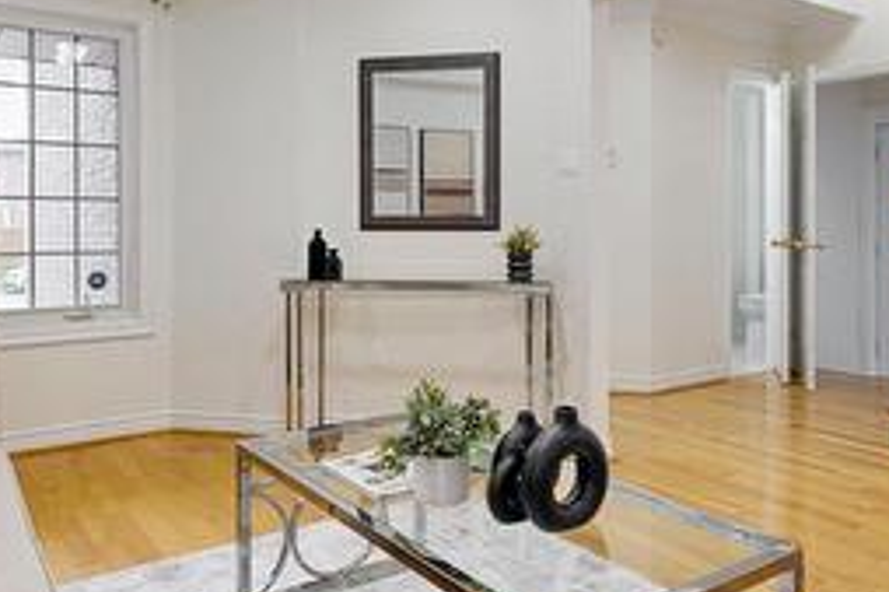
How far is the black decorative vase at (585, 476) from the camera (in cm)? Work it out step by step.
Endpoints: (563, 405), (562, 533)
Physical span ≈ 27.3 cm
Apparent span = √((563 − 562)² + (533 − 405)²) = 128 px
Focal length ≈ 800 px
Distance from the camera = focal length × physical span / apparent span = 800 × 27.3 / 128 = 170.6 cm
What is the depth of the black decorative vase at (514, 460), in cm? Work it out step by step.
Endpoints: (521, 410), (504, 524)
Physical span ≈ 25.3 cm
Apparent span = √((521 − 504)² + (524 − 410)²) = 115 px
Distance from the camera = focal length × physical span / apparent span = 800 × 25.3 / 115 = 176.0 cm
